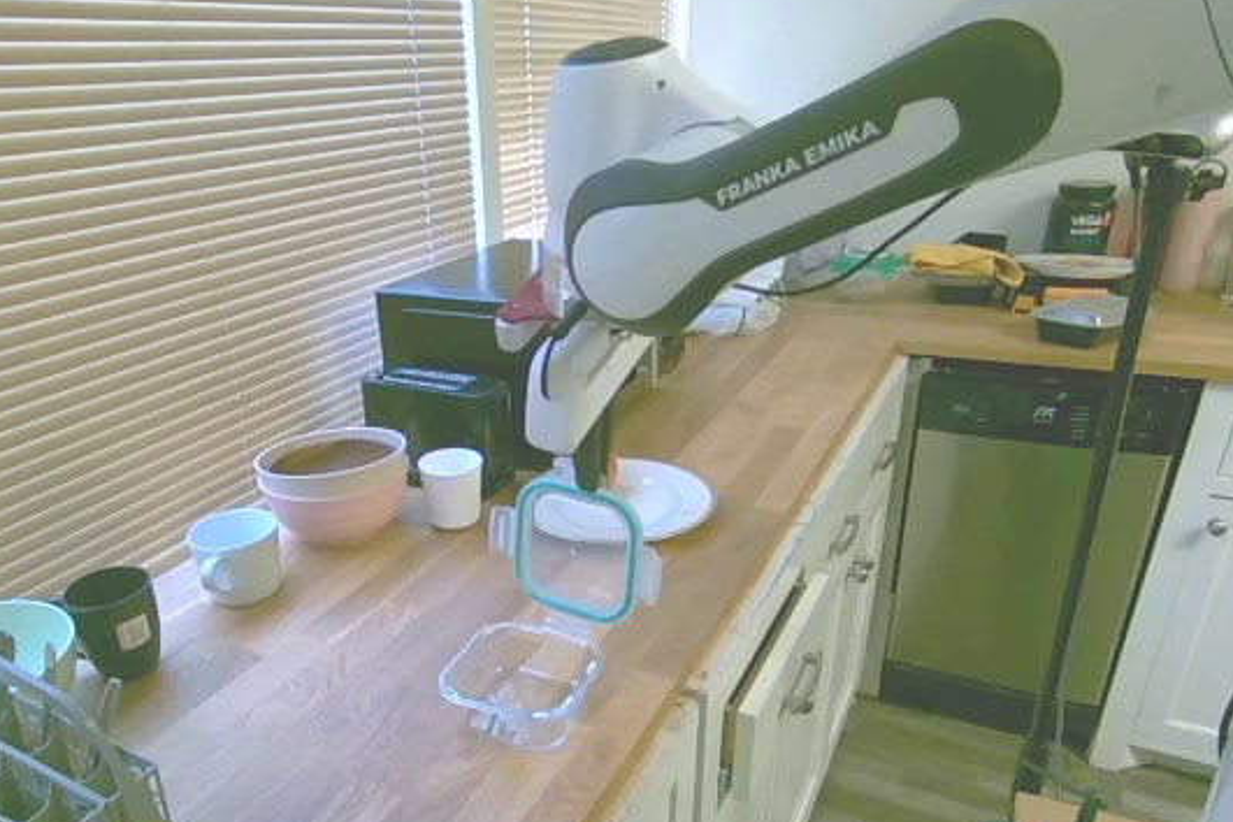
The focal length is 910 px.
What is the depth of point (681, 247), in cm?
48.1
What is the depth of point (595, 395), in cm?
68.2
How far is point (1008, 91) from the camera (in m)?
0.380
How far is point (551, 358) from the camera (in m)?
0.620
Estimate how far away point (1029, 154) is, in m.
0.400
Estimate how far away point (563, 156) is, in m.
0.590
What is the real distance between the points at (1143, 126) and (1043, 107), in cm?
5.6
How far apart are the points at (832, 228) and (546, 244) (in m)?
0.247
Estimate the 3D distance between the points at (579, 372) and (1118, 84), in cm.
33.4
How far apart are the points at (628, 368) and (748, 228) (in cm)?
27.5
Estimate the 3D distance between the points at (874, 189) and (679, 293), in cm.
11.0
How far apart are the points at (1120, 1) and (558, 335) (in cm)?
33.8
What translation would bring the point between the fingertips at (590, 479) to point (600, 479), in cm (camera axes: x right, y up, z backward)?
0.6, -0.1, 1.5
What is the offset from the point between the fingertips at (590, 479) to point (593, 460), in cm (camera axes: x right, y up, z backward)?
-0.1, 1.4, 3.1
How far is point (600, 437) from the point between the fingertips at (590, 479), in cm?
6.0
